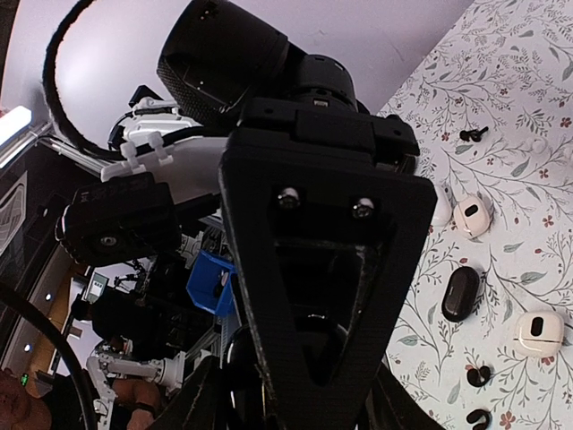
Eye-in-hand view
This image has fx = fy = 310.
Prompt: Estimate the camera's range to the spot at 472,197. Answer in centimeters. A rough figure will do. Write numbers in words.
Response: thirty-four centimetres

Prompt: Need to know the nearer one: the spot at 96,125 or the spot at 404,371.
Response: the spot at 404,371

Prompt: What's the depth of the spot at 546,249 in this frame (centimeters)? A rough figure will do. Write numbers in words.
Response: twenty-four centimetres

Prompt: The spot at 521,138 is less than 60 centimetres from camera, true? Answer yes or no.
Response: yes

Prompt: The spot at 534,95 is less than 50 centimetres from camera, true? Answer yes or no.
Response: yes

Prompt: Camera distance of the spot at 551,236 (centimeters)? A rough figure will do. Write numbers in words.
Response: twenty-four centimetres

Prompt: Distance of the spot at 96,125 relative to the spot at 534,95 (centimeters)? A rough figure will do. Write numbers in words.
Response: ninety-three centimetres

